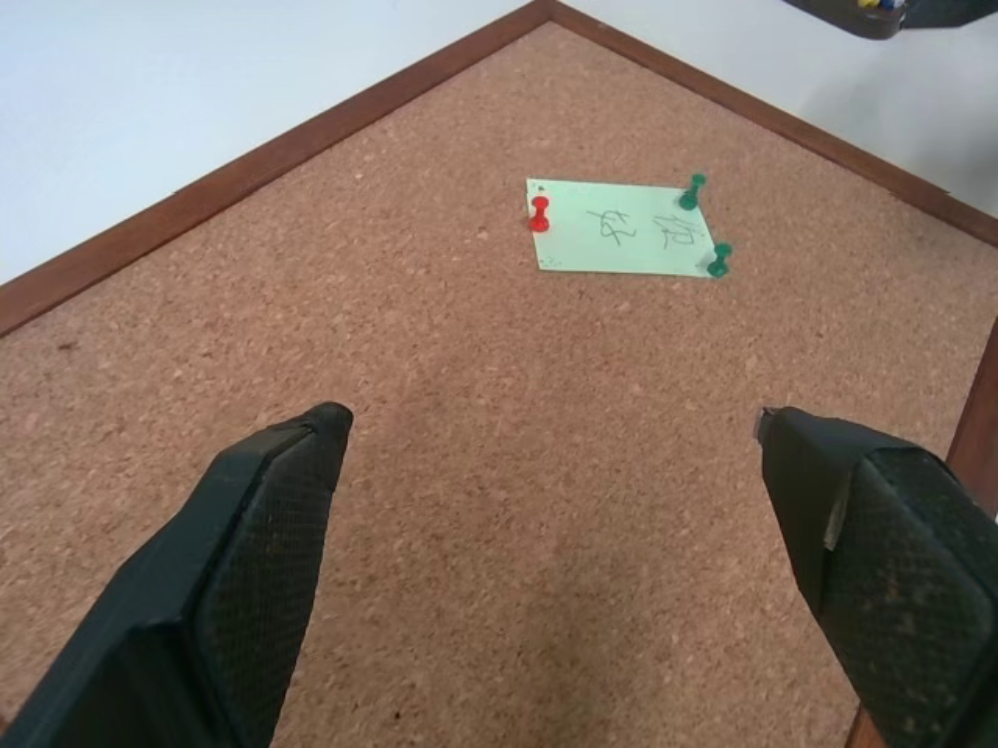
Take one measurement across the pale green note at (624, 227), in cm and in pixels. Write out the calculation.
Real size ≈ 6.7 cm
Endpoints: (550, 225), (708, 231)
Size in pixels = √((708 - 550)² + (231 - 225)²) = 158 px
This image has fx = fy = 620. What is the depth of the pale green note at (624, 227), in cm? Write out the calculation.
Depth = focal length × real size / size in pixels = 620 × 6.7 / 158 = 26.3 cm
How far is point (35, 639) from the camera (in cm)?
14.4
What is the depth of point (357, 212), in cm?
23.6
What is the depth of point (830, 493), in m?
0.079
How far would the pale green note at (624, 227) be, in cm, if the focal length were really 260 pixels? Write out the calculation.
Depth = focal length × real size / size in pixels = 260 × 6.7 / 158 = 11.0 cm
